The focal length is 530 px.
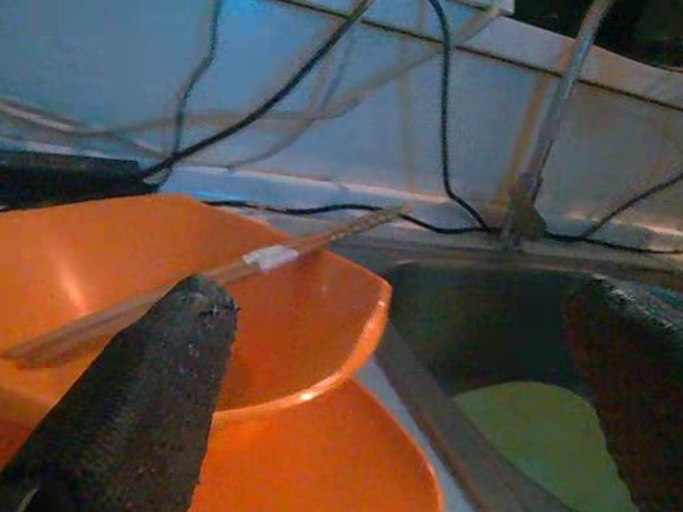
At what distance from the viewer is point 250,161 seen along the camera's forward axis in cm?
53.0

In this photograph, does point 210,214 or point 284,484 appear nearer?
point 284,484

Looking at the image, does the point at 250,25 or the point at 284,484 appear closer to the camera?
the point at 284,484

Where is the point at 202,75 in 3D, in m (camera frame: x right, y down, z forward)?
(-0.122, -0.158, 0.467)

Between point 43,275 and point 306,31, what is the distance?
323 millimetres

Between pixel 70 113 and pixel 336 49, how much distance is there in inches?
9.42

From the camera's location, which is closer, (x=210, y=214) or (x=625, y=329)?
(x=625, y=329)

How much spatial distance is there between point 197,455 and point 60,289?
0.22 m

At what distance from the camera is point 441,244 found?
22.58 inches

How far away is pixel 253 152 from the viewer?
0.53 m

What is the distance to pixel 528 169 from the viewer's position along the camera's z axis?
23.24 inches

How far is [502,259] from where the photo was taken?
58.0cm

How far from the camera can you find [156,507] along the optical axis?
0.07 m

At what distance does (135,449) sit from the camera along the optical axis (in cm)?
6.2

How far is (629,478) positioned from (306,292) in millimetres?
226

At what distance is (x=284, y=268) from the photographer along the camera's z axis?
30.4 cm

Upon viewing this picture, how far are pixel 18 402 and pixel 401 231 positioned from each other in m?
0.47

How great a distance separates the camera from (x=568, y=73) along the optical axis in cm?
54.2

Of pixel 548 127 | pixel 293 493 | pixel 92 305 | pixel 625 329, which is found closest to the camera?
pixel 625 329

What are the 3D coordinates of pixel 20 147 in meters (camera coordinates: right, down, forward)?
(-0.273, -0.092, 0.452)

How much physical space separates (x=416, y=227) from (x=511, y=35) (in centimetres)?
22.4

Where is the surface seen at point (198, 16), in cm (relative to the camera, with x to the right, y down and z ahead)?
(-12.0, -20.2, 44.6)

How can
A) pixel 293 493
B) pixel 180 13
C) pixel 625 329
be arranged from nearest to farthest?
1. pixel 625 329
2. pixel 293 493
3. pixel 180 13
